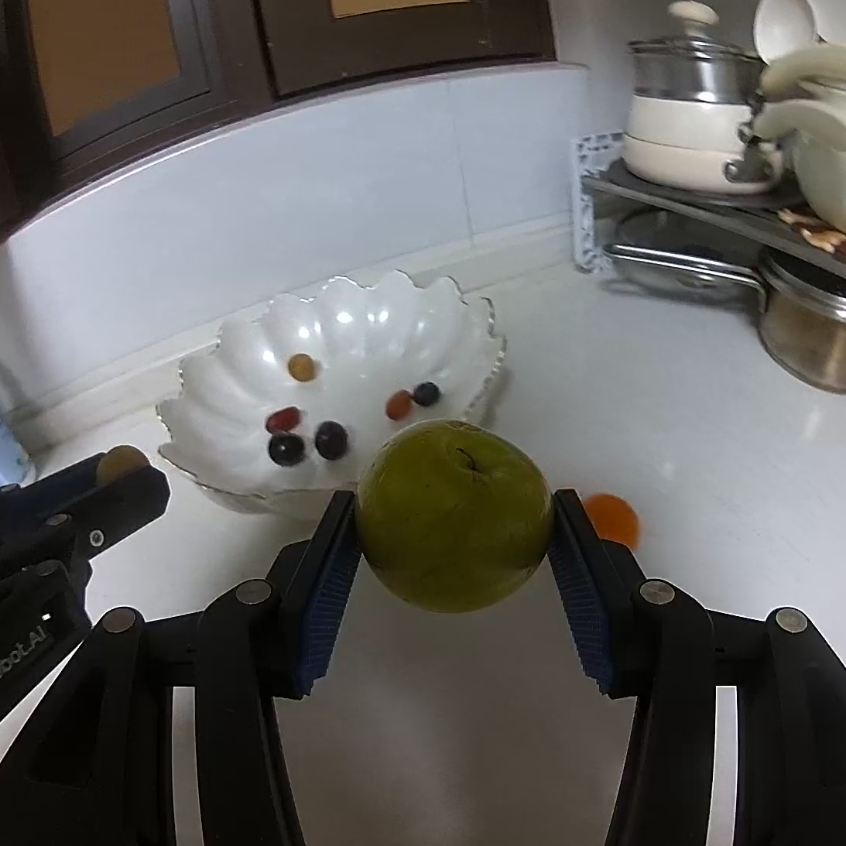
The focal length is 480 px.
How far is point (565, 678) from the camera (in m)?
0.20
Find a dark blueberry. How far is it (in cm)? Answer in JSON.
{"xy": [328, 439], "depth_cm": 34.0}
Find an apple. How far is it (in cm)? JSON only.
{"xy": [453, 508], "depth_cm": 9.6}
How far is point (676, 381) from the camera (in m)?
0.37
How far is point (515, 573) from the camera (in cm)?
9.6
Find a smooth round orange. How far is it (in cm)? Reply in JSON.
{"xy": [611, 515], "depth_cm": 24.3}
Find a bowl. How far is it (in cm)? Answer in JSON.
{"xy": [375, 340], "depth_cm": 45.5}
